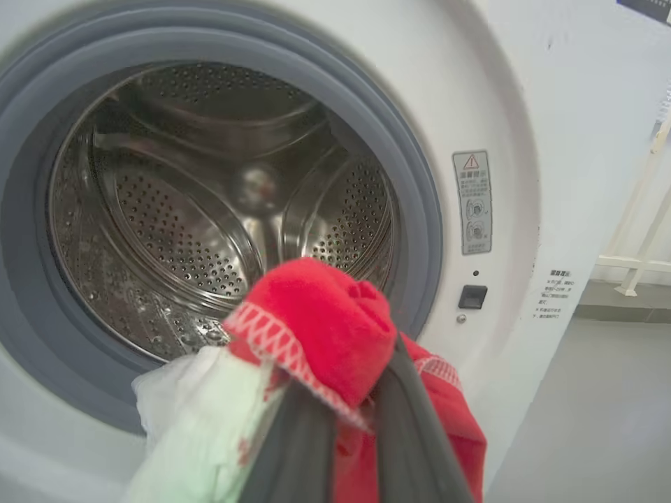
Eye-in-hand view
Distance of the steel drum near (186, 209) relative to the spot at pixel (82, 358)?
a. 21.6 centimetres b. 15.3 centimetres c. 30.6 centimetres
c
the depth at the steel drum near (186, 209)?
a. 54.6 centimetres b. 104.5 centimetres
a
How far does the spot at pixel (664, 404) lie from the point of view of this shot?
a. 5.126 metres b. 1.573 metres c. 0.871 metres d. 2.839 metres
c
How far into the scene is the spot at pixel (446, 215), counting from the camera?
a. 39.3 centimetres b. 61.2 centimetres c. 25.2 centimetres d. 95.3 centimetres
c
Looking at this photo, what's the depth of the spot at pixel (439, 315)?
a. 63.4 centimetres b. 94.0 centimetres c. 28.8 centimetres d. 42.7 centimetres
c
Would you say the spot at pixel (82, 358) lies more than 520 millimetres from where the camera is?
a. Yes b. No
b
